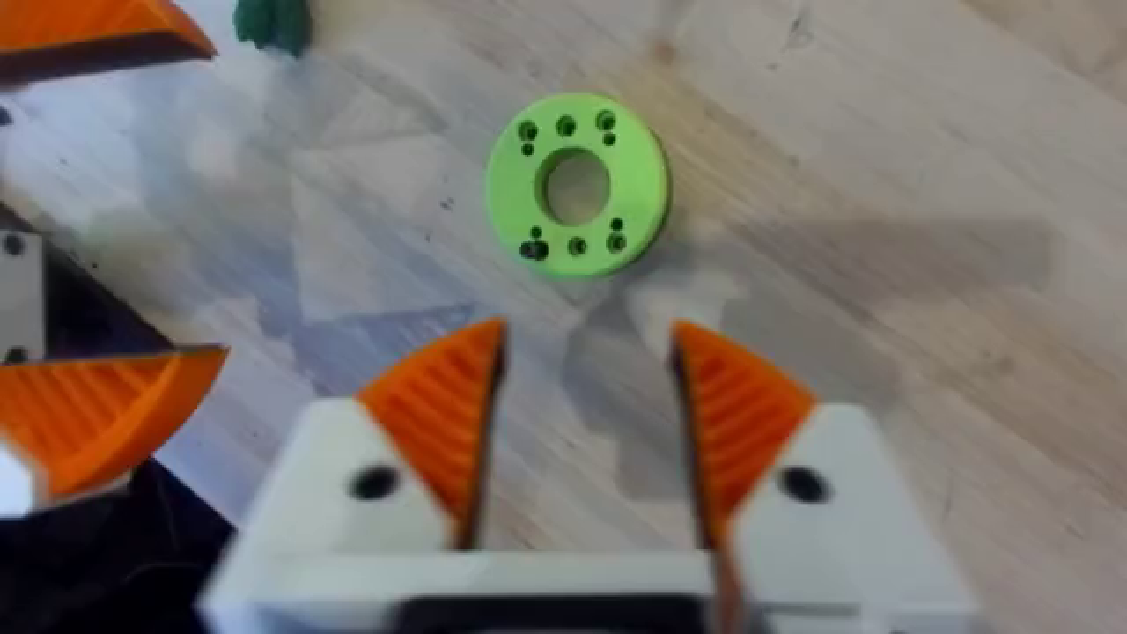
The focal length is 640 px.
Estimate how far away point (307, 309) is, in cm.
36.9
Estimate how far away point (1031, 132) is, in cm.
28.6
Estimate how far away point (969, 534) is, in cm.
30.5
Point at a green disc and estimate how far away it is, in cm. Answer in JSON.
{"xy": [573, 122], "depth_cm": 31.3}
